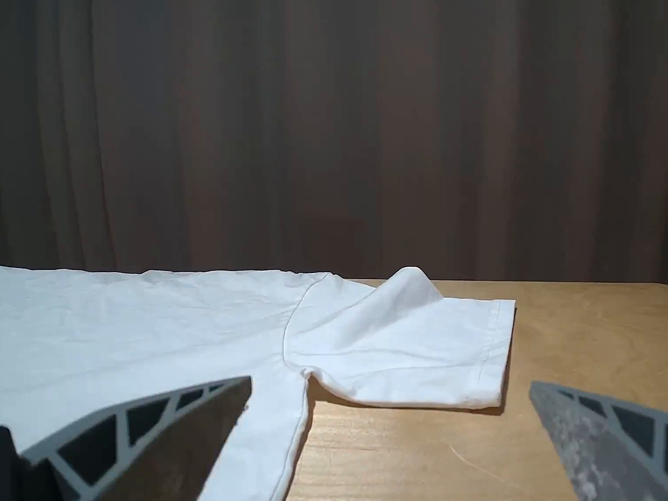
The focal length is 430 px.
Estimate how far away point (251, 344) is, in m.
0.317
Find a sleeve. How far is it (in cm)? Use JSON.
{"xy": [398, 343], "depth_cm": 32.7}
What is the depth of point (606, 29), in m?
0.864
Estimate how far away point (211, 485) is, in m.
0.189
